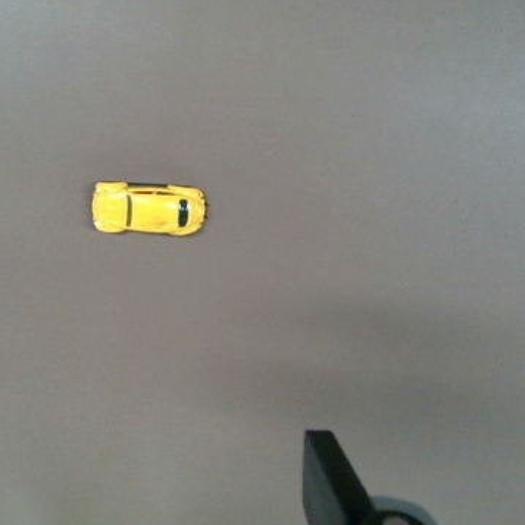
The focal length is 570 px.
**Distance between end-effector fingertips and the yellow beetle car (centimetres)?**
Estimated at 36.7 centimetres.

